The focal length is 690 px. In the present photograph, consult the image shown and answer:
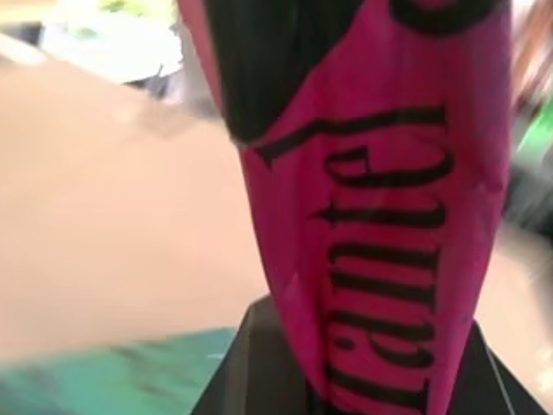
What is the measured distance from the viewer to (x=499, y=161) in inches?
2.15

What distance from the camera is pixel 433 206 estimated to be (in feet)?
0.178

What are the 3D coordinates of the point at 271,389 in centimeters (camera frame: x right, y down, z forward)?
(0.0, 1.7, 6.4)

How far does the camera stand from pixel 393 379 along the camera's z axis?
0.058 metres

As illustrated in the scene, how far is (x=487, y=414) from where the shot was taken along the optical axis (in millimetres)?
64

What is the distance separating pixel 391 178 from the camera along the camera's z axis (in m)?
0.055

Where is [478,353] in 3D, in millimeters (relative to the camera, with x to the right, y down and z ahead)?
(21, 15, 71)

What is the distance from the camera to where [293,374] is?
0.066m

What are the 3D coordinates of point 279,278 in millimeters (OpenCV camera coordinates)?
(0, 6, 59)

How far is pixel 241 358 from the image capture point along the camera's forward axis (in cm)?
6.8

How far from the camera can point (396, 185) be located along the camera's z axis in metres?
0.054

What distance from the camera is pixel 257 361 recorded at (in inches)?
2.63
